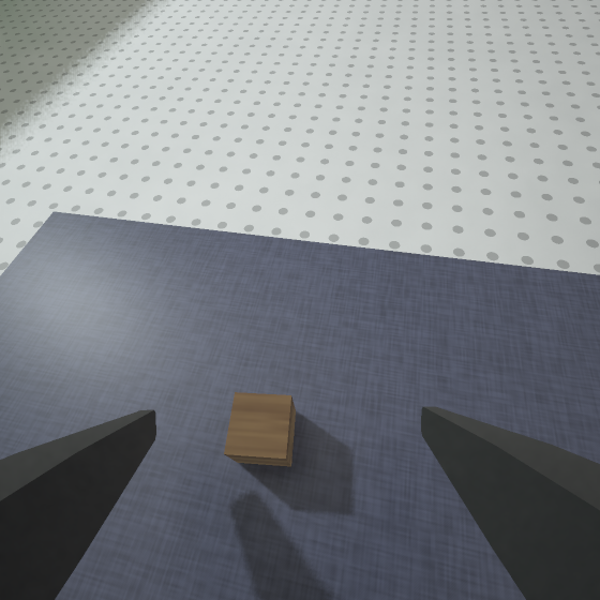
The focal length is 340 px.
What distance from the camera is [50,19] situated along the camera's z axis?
425 mm

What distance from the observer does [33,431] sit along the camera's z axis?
152 millimetres

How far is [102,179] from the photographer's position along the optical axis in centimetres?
24.6

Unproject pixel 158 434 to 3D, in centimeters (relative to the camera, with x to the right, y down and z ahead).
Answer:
(-6.1, 5.8, 14.7)

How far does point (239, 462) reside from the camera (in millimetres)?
138

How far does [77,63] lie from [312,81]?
0.25m

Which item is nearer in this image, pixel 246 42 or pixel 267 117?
pixel 267 117

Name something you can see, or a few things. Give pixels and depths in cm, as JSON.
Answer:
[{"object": "cube", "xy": [261, 429], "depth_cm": 12.4}]

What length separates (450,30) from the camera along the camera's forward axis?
13.34 inches

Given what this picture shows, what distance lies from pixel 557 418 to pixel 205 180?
0.782ft

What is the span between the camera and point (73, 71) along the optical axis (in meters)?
0.34

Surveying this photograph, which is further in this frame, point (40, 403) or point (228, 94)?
point (228, 94)

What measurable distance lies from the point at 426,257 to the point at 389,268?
22 mm

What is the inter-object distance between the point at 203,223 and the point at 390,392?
150 mm

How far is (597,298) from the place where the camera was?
16.9 cm

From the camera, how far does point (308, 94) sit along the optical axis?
0.29 metres

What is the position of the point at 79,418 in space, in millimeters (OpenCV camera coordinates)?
(-99, 53, 153)

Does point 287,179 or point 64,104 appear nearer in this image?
point 287,179
